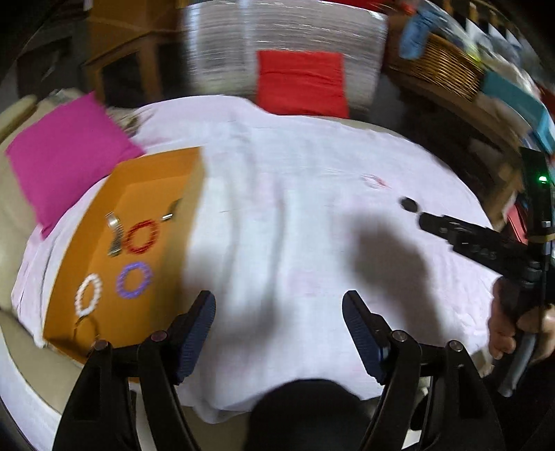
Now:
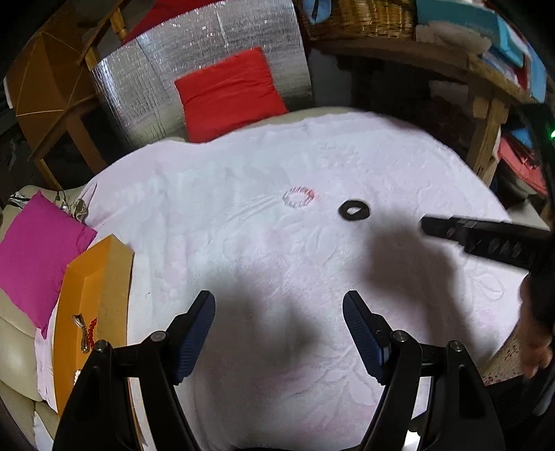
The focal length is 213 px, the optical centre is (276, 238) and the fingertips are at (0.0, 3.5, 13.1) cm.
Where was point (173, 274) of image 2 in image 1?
[260, 199]
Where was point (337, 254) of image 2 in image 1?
[401, 226]
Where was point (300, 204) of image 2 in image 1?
[374, 187]
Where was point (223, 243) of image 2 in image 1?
[315, 190]
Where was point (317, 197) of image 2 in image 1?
[386, 186]
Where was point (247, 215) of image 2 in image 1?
[333, 179]
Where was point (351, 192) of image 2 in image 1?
[407, 192]
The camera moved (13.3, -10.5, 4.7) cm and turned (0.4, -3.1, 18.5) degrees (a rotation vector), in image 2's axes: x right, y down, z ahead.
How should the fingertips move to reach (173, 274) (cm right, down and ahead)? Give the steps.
Same point in image 1: (260, 199)
Lens distortion: too large to triangulate
Depth by eye: about 29.4 cm
Right of the camera: about -15.8 cm
Down from the camera: about 5.5 cm
Offset = (right, down, depth) - fingertips = (-15.8, 5.5, 29.4) - (0.0, 3.5, 13.1) = (-15.8, 2.0, 16.3) cm
Between the fingers? no
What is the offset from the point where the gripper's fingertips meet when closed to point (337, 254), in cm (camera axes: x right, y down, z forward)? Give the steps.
Same point in image 1: (401, 226)
Lens distortion: too large to triangulate
Depth by eye: about 25.4 cm
Right of the camera: about 7.4 cm
Down from the camera: about 2.0 cm
Offset = (right, down, depth) - fingertips = (7.4, 2.0, 25.4) - (0.0, 3.5, 13.1) = (7.4, -1.5, 12.3) cm
Between the fingers? no
